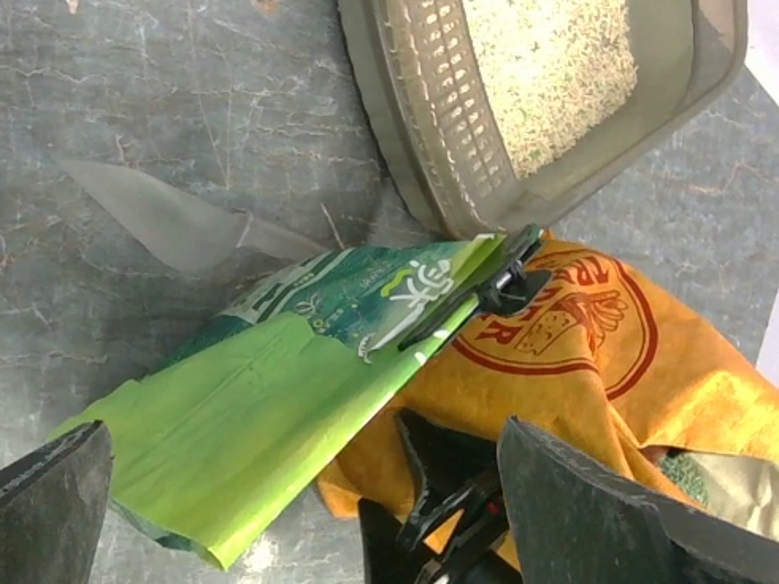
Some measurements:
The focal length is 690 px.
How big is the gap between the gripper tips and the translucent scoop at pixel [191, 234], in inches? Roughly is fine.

12

